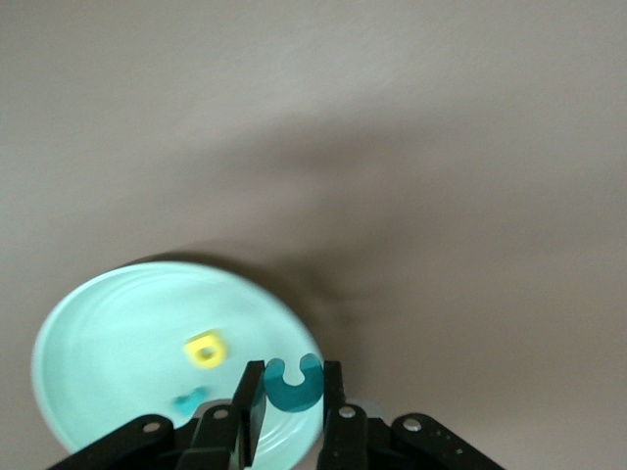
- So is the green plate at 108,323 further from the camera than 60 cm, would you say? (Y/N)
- N
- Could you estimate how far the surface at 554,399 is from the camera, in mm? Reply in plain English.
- The estimated depth of the surface at 554,399 from the camera is 292 mm.
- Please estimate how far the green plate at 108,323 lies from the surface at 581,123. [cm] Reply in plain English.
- The direct distance between the green plate at 108,323 and the surface at 581,123 works out to 33.3 cm.
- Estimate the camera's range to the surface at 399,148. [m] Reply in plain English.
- From the viewpoint of this photo, the surface at 399,148 is 0.234 m away.
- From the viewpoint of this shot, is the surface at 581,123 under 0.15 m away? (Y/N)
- N
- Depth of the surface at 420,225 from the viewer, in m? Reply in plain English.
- The surface at 420,225 sits 0.249 m from the camera.
